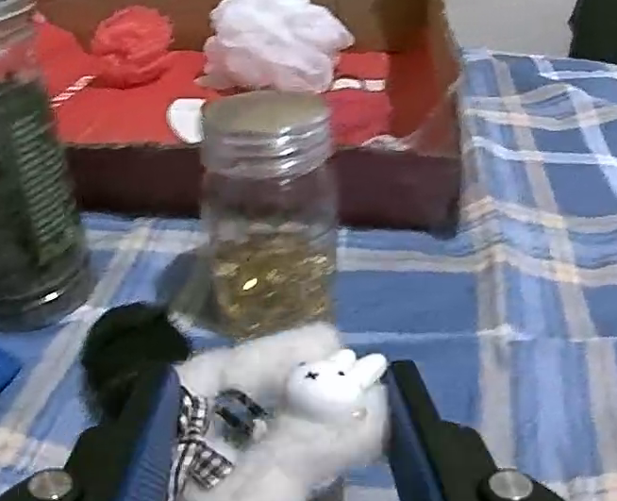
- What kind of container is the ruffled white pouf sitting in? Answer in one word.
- Box
- I need to know which of the fluffy white bunny plush at (303, 442) and the black pompom at (135, 341) is farther from the camera.
- It's the black pompom.
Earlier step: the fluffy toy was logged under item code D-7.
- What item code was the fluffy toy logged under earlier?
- Item code D-7
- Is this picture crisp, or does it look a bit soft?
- It looks a bit soft and grainy, without much fine detail.
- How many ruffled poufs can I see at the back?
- There are two ruffled poufs, one red and one white.
